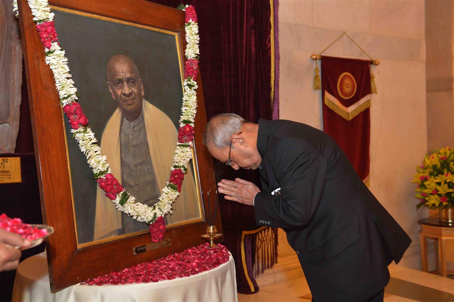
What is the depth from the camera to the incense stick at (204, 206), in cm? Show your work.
Opposite edges: (203, 191), (206, 224)
Actual span across the line of sight: about 21.7 cm
Span in the image = sqrt((206 - 203)^2 + (224 - 191)^2) = 33 px
Focal length: about 460 px
Depth = focal length * actual span / span in the image = 460 * 21.7 / 33 = 302.5 cm
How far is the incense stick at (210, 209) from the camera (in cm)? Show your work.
Opposite edges: (210, 190), (210, 225)
Actual span across the line of sight: about 23.1 cm
Span in the image = 225 - 190 = 35 px
Depth = focal length * actual span / span in the image = 460 * 23.1 / 35 = 303.6 cm
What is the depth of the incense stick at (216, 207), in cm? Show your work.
Opposite edges: (217, 189), (214, 224)
Actual span across the line of sight: about 23.3 cm
Span in the image = sqrt((217 - 214)^2 + (224 - 189)^2) = 35 px
Depth = focal length * actual span / span in the image = 460 * 23.3 / 35 = 306.2 cm
